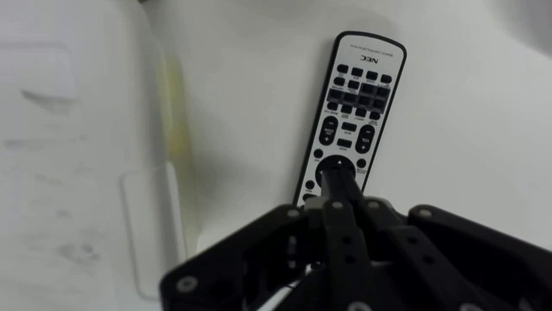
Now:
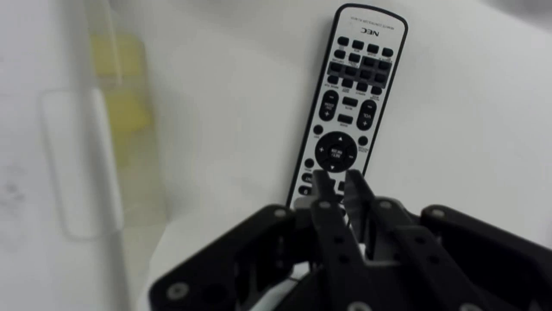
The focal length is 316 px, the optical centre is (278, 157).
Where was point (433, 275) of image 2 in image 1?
on the gripper
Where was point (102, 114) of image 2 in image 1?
[173, 186]
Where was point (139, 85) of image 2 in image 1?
[175, 108]
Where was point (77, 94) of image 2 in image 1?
[154, 174]
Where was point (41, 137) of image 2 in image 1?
[120, 211]
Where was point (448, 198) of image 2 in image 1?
hidden
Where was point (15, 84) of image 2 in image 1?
[97, 164]
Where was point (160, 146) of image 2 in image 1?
[193, 165]
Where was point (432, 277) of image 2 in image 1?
on the gripper
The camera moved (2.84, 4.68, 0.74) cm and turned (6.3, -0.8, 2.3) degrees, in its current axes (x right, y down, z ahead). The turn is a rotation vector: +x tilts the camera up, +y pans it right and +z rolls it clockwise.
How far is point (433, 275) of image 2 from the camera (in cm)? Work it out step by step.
Match in image 1: it moves with the camera, so can't triangulate
Depth ≈ 8.1 cm
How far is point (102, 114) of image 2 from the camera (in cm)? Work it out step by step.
Match in image 1: (173, 186)
Lens distortion: small
Corrected for the turn = (173, 186) rotated by (-6.3, 0.8, -2.3) degrees = (178, 226)
Parallax in y = 226 − 114 = 112 px
Pixels from centre = 226 − 157 = 69 px
Depth = (focal length × move down − pixels from centre × move ahead) / parallax = (316 × 4.68 − 69 × 0.74) / 112 = (1478.88 − 51.06) / 112 = 1427.82 / 112 = 12.7 cm
